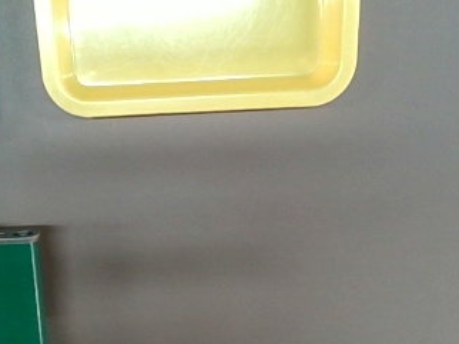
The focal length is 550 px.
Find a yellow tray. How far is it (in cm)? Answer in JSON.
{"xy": [181, 3], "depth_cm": 46.8}
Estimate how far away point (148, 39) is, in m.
0.48
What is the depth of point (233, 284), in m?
0.55
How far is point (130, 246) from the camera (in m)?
0.53
